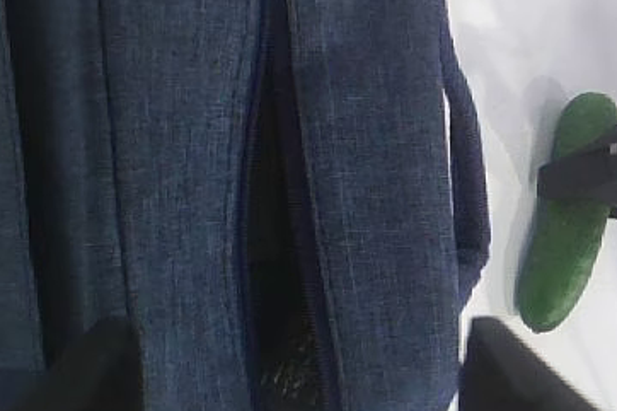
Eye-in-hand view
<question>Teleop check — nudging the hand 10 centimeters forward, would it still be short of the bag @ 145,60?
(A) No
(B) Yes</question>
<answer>A</answer>
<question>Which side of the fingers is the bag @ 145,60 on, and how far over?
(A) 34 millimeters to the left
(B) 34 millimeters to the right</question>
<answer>A</answer>
